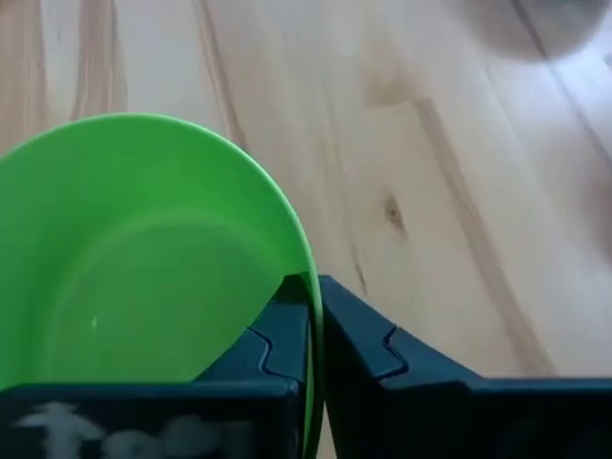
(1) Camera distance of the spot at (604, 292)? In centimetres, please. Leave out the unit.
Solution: 22.9
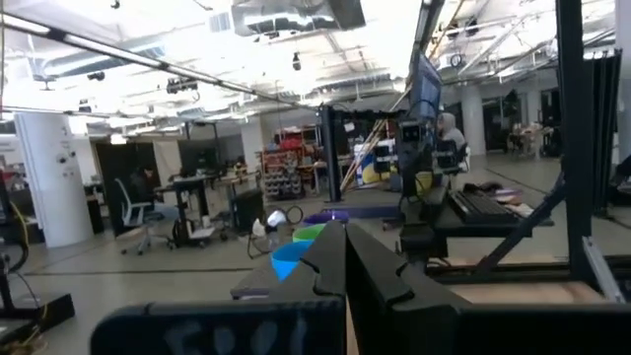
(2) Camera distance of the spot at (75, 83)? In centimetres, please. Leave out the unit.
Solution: 502.4
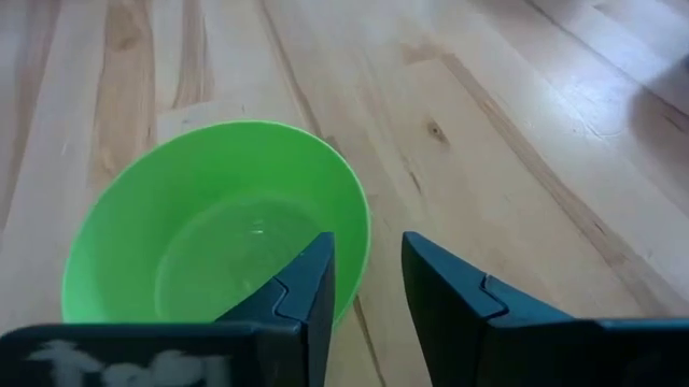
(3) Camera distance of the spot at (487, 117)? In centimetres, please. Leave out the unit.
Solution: 22.4
